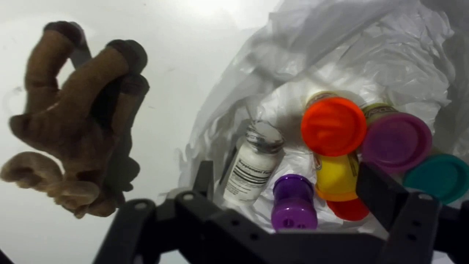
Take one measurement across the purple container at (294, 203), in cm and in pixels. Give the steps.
True size ≈ 4.1 cm
Opposite edges: (273, 203), (313, 201)
Size in the image = √((313 - 273)² + (203 - 201)²) = 40 px
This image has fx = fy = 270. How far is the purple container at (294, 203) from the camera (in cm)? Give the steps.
Distance from the camera = focal length · true size / size in the image = 270 · 4.1 / 40 = 27.7 cm
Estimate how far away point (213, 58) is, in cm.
26.7
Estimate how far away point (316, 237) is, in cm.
9.4
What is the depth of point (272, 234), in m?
0.085
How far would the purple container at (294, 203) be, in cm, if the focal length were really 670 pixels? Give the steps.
Distance from the camera = focal length · true size / size in the image = 670 · 4.1 / 40 = 68.7 cm
